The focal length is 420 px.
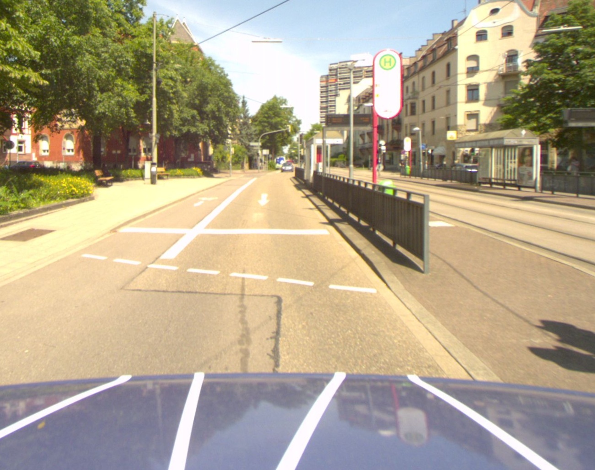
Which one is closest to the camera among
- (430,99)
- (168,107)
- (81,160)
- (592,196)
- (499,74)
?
(592,196)

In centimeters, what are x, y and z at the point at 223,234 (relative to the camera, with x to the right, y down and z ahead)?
(-197, 1, 1061)

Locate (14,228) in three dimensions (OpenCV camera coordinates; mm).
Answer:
(-6658, -44, 8676)

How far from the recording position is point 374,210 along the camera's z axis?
844 centimetres

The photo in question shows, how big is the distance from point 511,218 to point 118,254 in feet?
44.3

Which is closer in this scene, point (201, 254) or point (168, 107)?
point (201, 254)

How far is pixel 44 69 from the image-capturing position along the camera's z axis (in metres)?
14.0

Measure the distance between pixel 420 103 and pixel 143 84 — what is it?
163 feet

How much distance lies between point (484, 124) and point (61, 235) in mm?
53497

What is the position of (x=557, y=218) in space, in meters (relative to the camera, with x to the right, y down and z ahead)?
(8.19, -0.72, 16.32)

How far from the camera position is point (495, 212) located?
17.8m

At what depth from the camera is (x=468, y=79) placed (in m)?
53.1

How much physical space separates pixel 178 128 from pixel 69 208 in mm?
23199

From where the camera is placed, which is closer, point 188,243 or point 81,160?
point 188,243

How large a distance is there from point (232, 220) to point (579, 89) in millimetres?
27736

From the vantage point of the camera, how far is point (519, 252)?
9826 mm

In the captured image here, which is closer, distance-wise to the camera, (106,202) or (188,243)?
(188,243)

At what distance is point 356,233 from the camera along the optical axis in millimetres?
10626

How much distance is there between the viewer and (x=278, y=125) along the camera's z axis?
73.4 meters

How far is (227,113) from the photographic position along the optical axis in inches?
1446

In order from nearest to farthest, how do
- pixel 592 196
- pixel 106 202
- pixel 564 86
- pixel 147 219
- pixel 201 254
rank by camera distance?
pixel 201 254, pixel 147 219, pixel 106 202, pixel 592 196, pixel 564 86

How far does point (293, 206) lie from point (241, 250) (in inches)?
345

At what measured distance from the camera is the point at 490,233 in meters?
12.4
